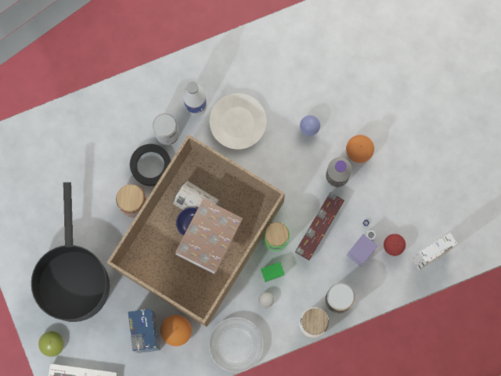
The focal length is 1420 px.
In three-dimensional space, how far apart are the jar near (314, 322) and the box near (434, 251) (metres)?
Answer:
Around 0.37 m
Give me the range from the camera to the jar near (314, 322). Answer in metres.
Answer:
Around 3.73 m
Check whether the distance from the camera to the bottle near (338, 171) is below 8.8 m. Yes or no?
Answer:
Yes
